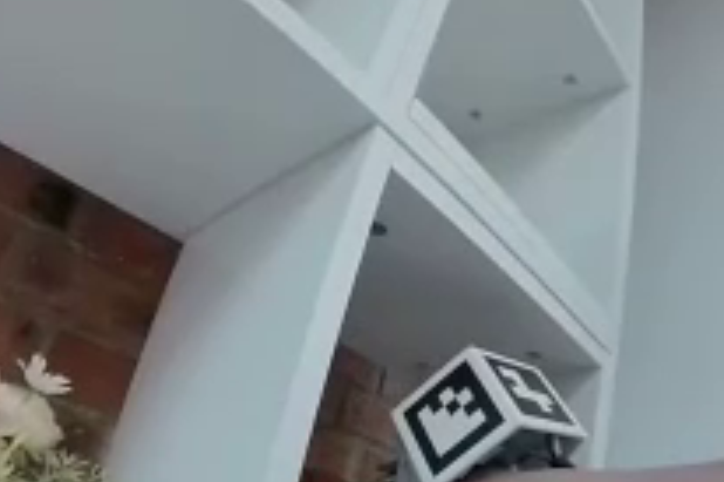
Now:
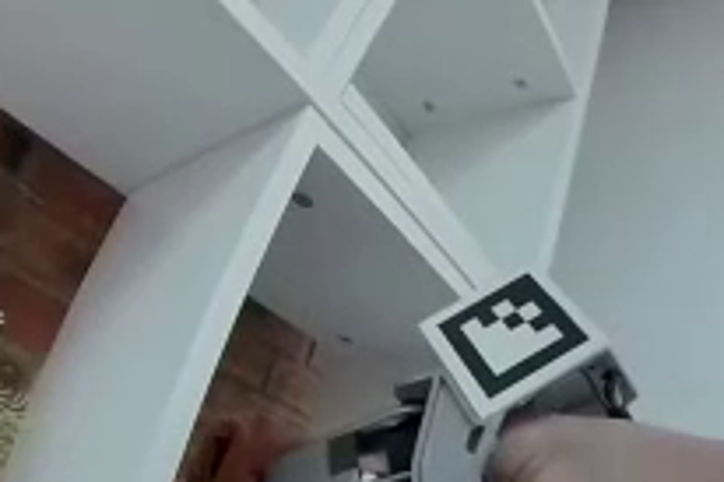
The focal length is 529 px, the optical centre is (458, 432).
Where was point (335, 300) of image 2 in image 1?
[413, 326]
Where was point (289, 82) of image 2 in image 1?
[355, 103]
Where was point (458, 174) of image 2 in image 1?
[522, 180]
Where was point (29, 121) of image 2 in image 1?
[70, 175]
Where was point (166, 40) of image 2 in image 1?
[215, 70]
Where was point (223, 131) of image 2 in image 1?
[283, 162]
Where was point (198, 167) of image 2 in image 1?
[260, 202]
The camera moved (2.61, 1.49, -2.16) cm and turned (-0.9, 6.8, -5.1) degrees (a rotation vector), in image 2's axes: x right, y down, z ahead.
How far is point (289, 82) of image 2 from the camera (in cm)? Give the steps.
In image 1: (355, 103)
Lens distortion: too large to triangulate
Depth by eye ~ 24.1 cm
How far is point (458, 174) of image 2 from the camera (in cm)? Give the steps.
In image 1: (522, 180)
Lens distortion: too large to triangulate
Depth by eye ~ 59.5 cm
